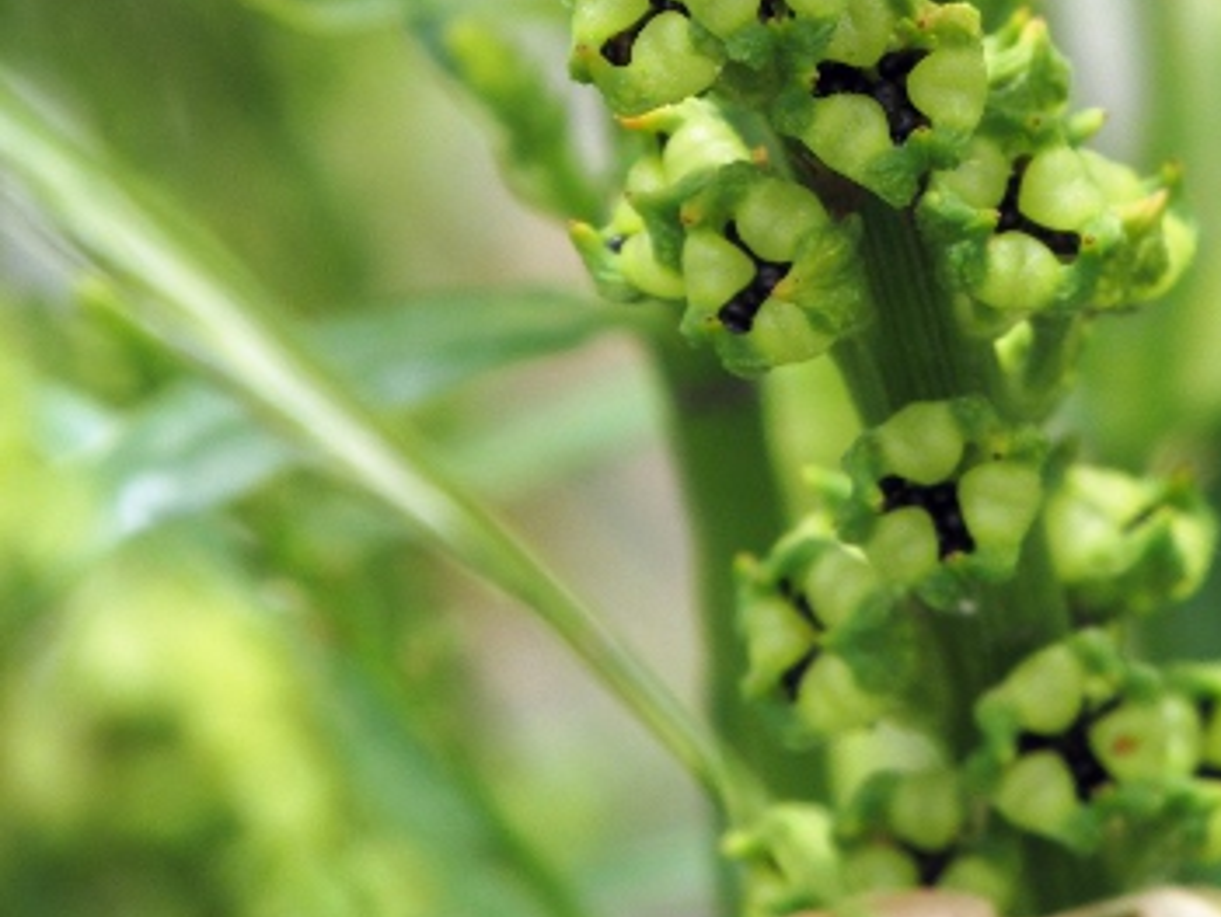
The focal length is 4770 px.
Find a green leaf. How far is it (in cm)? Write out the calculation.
Pixel: (368, 360)
Edges: (95, 486), (577, 298)
Apparent size = √((577 - 95)² + (486 - 298)²) = 517 px
Actual size ≈ 1.7 cm
Depth = focal length × actual size / apparent size = 4770 × 1.7 / 517 = 15.7 cm
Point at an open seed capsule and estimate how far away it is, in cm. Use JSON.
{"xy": [940, 496], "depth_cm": 11.7}
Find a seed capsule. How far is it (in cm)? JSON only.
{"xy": [891, 88], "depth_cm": 11.2}
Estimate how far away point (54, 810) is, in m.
0.103
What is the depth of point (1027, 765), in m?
0.121
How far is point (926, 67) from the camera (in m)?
0.112
